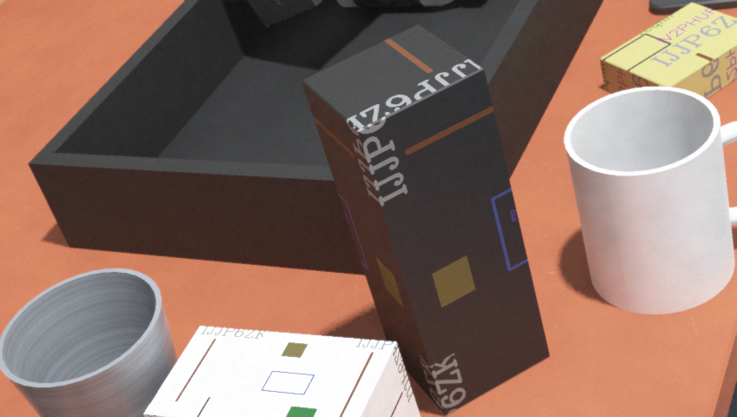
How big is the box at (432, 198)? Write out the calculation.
Actual span ≈ 19.9 cm
Opposite edges: (381, 42), (495, 387)
Span in the image = sqrt((495 - 381)^2 + (387 - 42)^2) = 363 px
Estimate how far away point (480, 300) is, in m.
0.664
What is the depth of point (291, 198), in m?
0.788
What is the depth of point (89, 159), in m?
0.856
